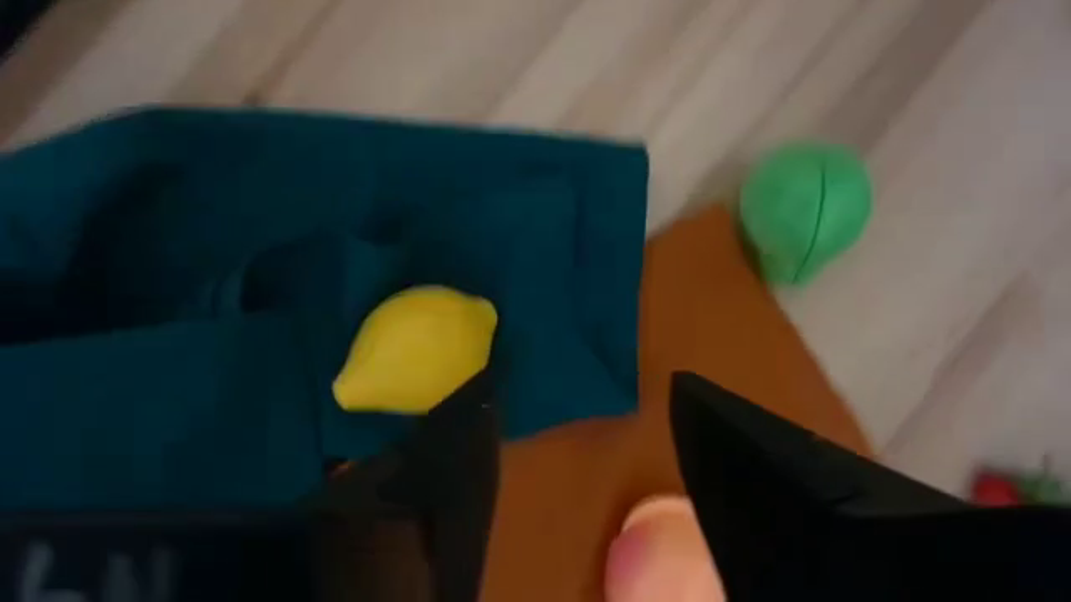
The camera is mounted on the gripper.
Input: What's the 3D distance the green fruit located at x=805, y=199 to the yellow lemon located at x=422, y=343 in inches?
Output: 5.9
Input: What does the yellow lemon measure across in inches?
Output: 1.9
